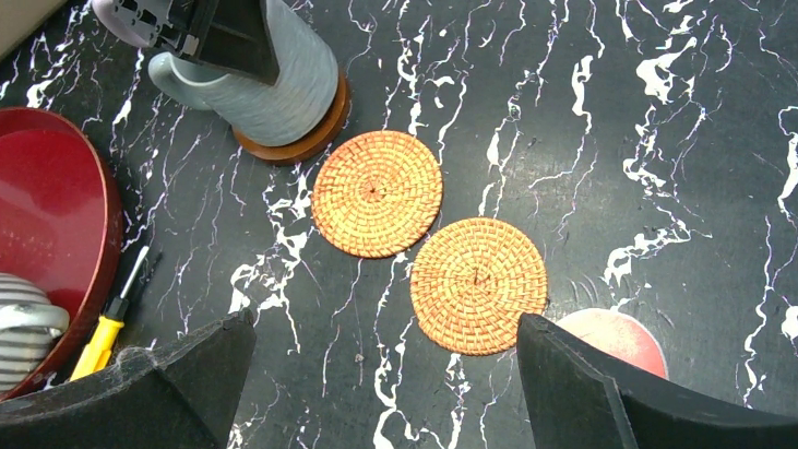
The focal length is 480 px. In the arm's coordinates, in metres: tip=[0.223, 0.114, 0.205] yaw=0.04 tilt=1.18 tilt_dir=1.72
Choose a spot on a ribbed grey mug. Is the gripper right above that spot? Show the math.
Ribbed grey mug: at (4, 322)
Going straight down, the gripper lands at: (464, 368)
Gap right in the image ≈ -0.322 m
Gap up in the image ≈ 0.036 m
Image right, in the arm's axes = (cos(yaw), sin(yaw)) = (cos(0.04), sin(0.04)) = (0.999, 0.040)
Image up, in the arm's axes = (-sin(yaw), cos(yaw)) = (-0.040, 0.999)
Move = gap right × image right + gap up × image up = -0.322 × (0.999, 0.040) + 0.036 × (-0.040, 0.999) = (-0.323, 0.023) m
Target = tip + move = (0.223, 0.114) + (-0.323, 0.023) = (-0.100, 0.137) m
Distance to move = √((-0.323)² + 0.023²) = 0.324 m
Lined up (within 0.02 m)? 0.324 ≥ 0.02, so no
